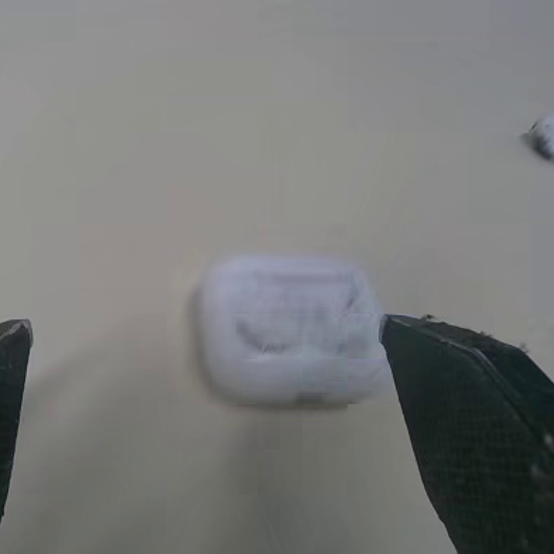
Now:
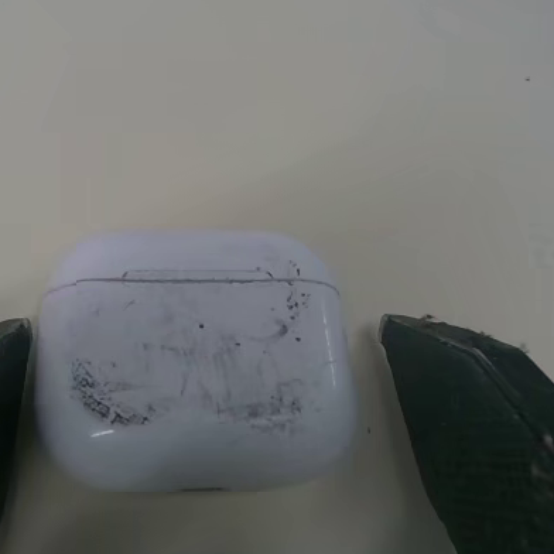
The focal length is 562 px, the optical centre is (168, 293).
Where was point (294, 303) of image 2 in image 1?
[357, 298]
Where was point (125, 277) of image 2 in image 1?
[255, 282]
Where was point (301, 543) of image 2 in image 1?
[373, 446]
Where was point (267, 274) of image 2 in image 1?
[338, 277]
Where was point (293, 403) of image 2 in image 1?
[365, 353]
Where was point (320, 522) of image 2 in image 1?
[383, 434]
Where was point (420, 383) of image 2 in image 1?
on the gripper
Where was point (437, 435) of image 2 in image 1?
on the gripper
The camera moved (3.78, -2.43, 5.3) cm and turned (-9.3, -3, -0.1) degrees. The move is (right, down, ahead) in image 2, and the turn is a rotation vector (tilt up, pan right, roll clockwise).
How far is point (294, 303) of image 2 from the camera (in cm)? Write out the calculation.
In image 1: (357, 298)
Lens distortion: small
Corrected for the turn = (357, 298) rotated by (9.3, 3, 0.1) degrees = (393, 206)
Disparity in x = 393 - 294 = 99 px
Pixels from centre = 393 - 168 = 225 px
Depth = (focal length · move right - pixels from centre · move ahead) / disparity = (562 · 3.78 - 225 · 5.3) / 99 = (2124.36 - 1192.5) / 99 = 931.86 / 99 = 9.4 cm
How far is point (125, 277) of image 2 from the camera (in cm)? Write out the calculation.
In image 1: (255, 282)
Lens distortion: small
Corrected for the turn = (255, 282) rotated by (9.3, 3, 0.1) degrees = (287, 189)
Disparity in x = 287 - 125 = 162 px
Pixels from centre = 287 - 168 = 119 px
Depth = (focal length · move right - pixels from centre · move ahead) / disparity = (562 · 3.78 - 119 · 5.3) / 162 = (2124.36 - 630.7) / 162 = 1493.66 / 162 = 9.2 cm
